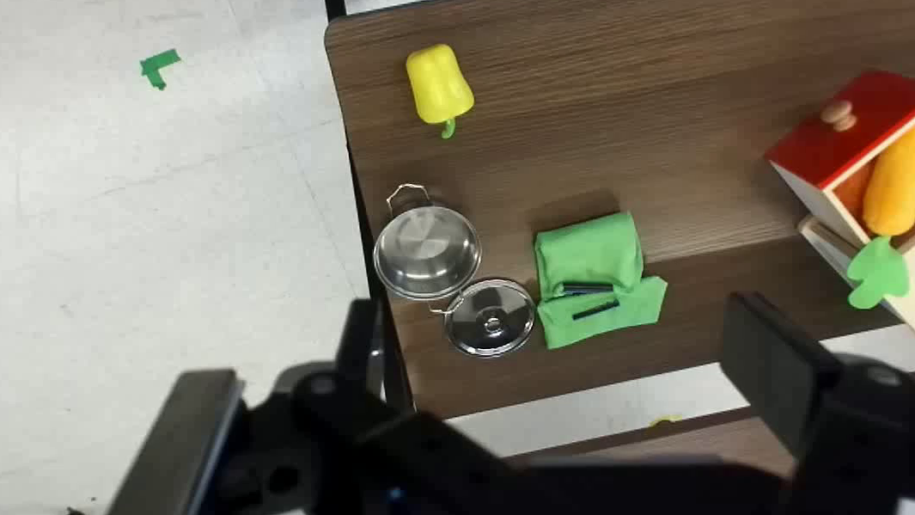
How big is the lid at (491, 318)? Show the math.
True span: about 9.7 cm
Edges: (444, 318), (534, 318)
Apparent span = 534 - 444 = 90 px
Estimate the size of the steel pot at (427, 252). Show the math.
True span: about 10.0 cm
Edges: (390, 290), (451, 209)
Apparent span = sqrt((451 - 390)^2 + (290 - 209)^2) = 101 px
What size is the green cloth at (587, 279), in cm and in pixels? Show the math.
True span: about 10.7 cm
Edges: (540, 292), (642, 266)
Apparent span = sqrt((642 - 540)^2 + (292 - 266)^2) = 105 px
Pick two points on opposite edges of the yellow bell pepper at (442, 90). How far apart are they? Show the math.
True span: about 4.5 cm
Edges: (415, 100), (466, 83)
Apparent span = sqrt((466 - 415)^2 + (100 - 83)^2) = 54 px
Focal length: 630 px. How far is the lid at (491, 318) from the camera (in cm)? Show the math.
Distance = focal length * true span / apparent span = 630 * 9.7 / 90 = 67.9 cm
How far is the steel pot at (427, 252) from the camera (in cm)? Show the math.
Distance = focal length * true span / apparent span = 630 * 10.0 / 101 = 62.4 cm
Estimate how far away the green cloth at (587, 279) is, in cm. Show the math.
Distance = focal length * true span / apparent span = 630 * 10.7 / 105 = 64.2 cm
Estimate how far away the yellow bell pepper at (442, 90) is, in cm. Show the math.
Distance = focal length * true span / apparent span = 630 * 4.5 / 54 = 52.5 cm
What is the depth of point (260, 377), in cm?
163.1
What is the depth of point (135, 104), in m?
1.26
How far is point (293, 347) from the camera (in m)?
1.59
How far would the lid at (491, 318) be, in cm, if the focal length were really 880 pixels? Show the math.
Distance = focal length * true span / apparent span = 880 * 9.7 / 90 = 94.8 cm
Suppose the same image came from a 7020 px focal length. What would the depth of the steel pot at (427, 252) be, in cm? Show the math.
Distance = focal length * true span / apparent span = 7020 * 10.0 / 101 = 695.0 cm
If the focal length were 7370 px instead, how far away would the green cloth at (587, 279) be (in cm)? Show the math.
Distance = focal length * true span / apparent span = 7370 * 10.7 / 105 = 751.0 cm
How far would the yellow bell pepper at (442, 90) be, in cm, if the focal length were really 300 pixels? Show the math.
Distance = focal length * true span / apparent span = 300 * 4.5 / 54 = 25.0 cm
